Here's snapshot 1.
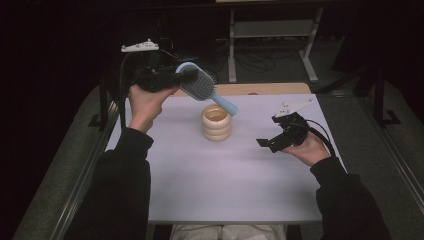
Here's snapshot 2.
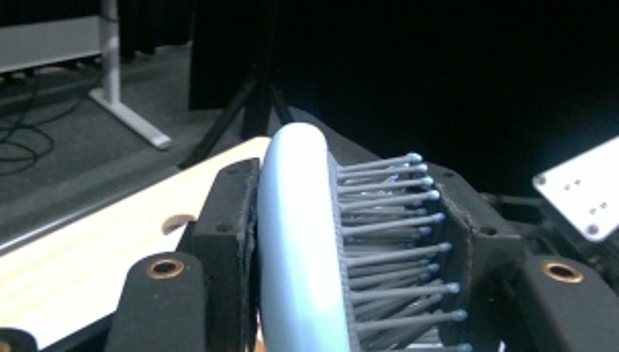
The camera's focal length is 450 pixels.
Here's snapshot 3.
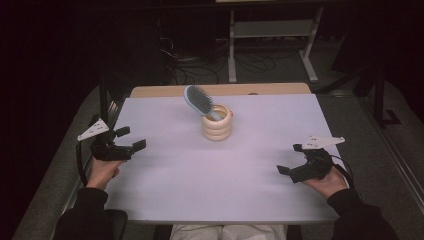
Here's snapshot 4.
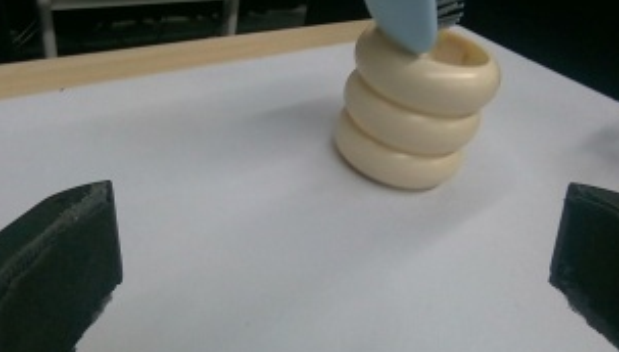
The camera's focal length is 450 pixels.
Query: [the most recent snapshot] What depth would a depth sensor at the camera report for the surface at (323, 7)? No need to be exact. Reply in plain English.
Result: Roughly 68 inches from the viewpoint.
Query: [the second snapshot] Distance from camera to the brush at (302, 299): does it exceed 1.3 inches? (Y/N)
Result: Y
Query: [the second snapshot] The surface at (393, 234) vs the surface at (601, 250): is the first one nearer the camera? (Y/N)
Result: Y
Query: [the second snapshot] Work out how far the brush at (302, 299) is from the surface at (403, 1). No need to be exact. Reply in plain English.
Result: The distance is about 55 inches.
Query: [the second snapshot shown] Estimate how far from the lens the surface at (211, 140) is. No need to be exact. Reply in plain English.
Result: Depth: 64 inches.
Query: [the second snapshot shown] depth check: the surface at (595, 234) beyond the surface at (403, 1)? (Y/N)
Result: N
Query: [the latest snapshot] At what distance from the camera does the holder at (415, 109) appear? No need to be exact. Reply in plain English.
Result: 12 inches.
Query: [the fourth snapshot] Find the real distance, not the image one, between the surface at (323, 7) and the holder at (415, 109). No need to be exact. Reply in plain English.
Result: Around 61 inches.
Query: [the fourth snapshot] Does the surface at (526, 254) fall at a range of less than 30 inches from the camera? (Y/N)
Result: Y
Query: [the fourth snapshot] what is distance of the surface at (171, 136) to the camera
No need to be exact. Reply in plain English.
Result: Looks like 13 inches.
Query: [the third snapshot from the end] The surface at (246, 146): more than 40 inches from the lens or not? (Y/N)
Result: N
